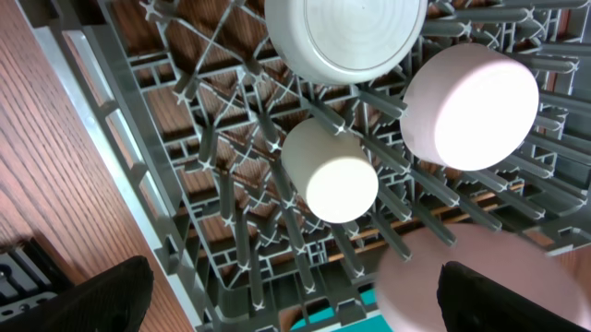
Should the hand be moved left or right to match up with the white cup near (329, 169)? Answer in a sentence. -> To grasp the white cup near (329, 169), the jaws have to slide right.
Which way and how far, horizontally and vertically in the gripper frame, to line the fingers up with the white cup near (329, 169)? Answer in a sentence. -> Aligning the claw with the white cup near (329, 169) in the gripper's own frame takes 24 mm to the right and 25 mm down.
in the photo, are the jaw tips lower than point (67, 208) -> Yes.
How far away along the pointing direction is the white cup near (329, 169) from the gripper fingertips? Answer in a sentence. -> The forward offset of the white cup near (329, 169) from the gripper's fingertips along the gripper's axis is 123 mm.
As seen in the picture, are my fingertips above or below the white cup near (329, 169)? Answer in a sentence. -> In the picture, the fingertips are below the white cup near (329, 169).
